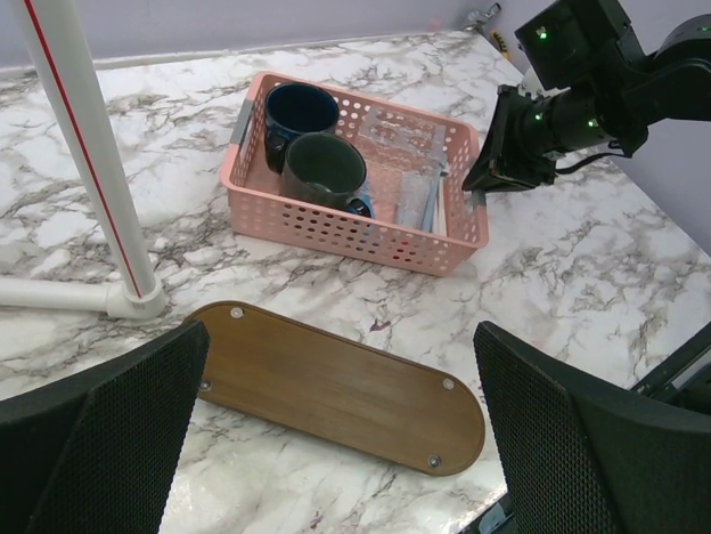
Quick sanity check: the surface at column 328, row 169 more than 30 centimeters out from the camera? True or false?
true
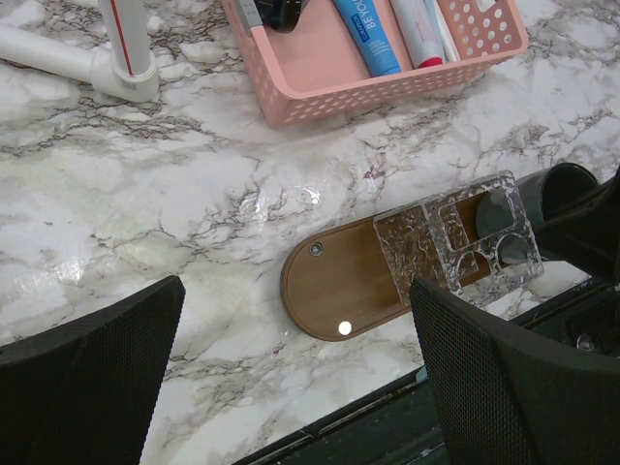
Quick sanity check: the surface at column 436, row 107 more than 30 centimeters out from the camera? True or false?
true
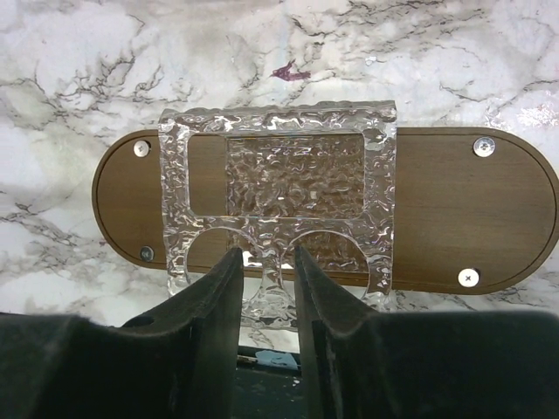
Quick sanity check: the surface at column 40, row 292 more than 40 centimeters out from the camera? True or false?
false
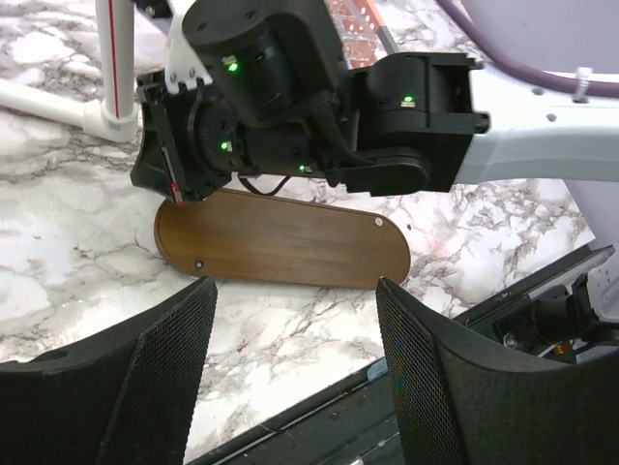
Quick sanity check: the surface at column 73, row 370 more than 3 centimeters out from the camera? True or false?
true
